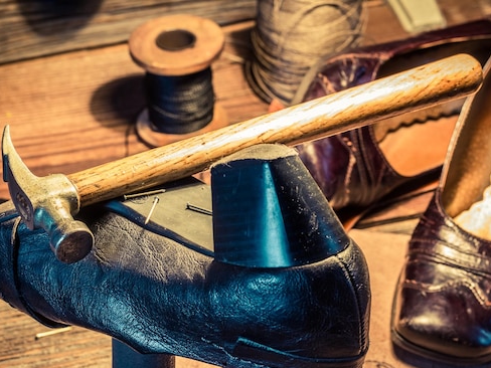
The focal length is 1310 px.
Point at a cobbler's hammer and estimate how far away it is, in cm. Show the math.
Location: (223, 143)
Edge pixels: (18, 211), (481, 70)
Apparent size = sqrt((481 - 18)**2 + (211 - 70)**2) = 484 px
Real size ~ 24.4 cm
Depth = focal length * real size / apparent size = 1310 * 24.4 / 484 = 66.0 cm
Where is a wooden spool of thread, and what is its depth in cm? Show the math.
Location: (177, 77)
Edge pixels: (177, 140), (178, 15)
Apparent size = sqrt((178 - 177)**2 + (140 - 15)**2) = 125 px
Real size ~ 8.8 cm
Depth = focal length * real size / apparent size = 1310 * 8.8 / 125 = 92.2 cm
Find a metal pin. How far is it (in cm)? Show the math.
Location: (144, 193)
Edge pixels: (123, 197), (166, 190)
Apparent size = sqrt((166 - 123)**2 + (197 - 190)**2) = 44 px
Real size ~ 2.2 cm
Depth = focal length * real size / apparent size = 1310 * 2.2 / 44 = 65.5 cm
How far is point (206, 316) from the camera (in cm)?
63.2
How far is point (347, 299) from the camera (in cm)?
62.4
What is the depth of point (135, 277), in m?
0.643
